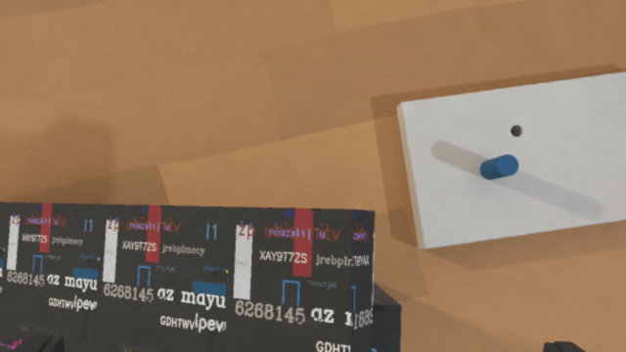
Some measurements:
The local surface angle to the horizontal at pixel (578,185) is 0 degrees.
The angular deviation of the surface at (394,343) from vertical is 90 degrees.
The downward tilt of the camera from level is 85 degrees.
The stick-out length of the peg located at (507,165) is 2.2 centimetres.
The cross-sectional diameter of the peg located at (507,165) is 0.9 centimetres.
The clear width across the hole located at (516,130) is 0.6 centimetres.
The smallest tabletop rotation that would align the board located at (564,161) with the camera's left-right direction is 8 degrees.
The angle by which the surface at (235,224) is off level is 32 degrees.
